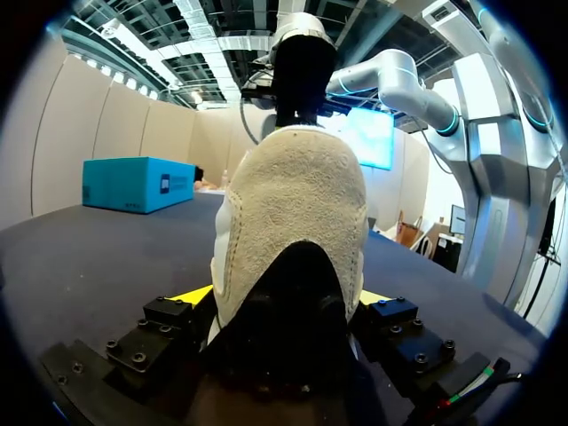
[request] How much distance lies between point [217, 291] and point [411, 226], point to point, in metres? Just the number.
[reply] 1.85
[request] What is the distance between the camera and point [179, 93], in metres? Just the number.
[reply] 4.19
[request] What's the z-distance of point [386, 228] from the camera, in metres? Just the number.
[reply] 2.23
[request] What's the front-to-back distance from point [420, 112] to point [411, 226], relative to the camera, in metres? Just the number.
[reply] 1.10
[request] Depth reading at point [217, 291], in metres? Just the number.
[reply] 0.08
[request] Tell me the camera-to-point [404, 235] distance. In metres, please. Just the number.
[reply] 1.47
